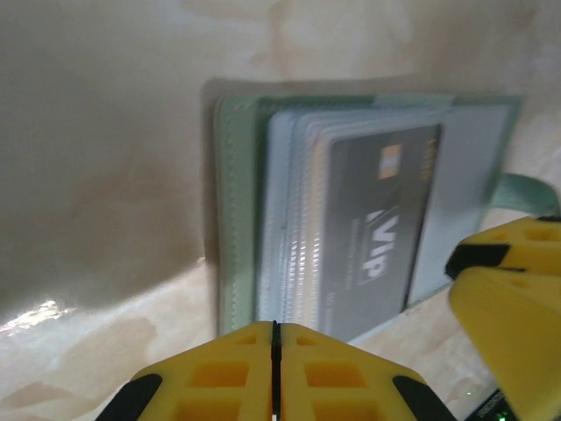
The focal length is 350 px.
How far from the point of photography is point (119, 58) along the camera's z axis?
0.07 m

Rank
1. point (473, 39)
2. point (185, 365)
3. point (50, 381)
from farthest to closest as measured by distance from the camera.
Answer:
point (473, 39) → point (50, 381) → point (185, 365)

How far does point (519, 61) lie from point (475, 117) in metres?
0.04

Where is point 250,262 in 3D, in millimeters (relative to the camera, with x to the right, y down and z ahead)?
(-8, 16, 111)

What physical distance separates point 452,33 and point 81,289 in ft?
0.50

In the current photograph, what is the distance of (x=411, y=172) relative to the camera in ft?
0.42

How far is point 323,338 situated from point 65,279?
0.07 meters

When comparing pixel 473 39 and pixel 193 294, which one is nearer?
pixel 193 294

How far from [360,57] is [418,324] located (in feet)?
0.53

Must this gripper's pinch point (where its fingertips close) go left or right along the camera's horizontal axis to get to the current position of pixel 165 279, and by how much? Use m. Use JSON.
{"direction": "left", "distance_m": 0.033}

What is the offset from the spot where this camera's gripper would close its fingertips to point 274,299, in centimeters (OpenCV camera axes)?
(-0.1, -0.5, 2.2)

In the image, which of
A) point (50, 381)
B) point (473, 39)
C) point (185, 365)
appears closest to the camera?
point (185, 365)

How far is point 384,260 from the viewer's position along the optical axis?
0.14 m

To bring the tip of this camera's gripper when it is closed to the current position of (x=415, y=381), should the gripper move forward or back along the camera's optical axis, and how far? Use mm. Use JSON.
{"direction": "back", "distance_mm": 32}

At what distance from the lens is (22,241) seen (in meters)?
0.08

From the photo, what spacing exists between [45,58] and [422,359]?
0.25 metres

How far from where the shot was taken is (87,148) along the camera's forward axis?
78 mm

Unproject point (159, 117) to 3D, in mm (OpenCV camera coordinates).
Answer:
(-28, -23, 84)

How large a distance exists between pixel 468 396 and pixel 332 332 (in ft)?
0.92

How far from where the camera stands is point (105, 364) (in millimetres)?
100

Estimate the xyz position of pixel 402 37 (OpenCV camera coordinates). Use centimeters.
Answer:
(4.4, -6.0, 11.7)

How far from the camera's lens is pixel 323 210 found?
0.11 metres

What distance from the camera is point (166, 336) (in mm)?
109

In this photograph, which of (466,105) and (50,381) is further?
(466,105)

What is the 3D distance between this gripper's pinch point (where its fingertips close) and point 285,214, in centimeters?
3.6

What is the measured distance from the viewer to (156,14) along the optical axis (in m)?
0.08

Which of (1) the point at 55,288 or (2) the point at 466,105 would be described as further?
(2) the point at 466,105
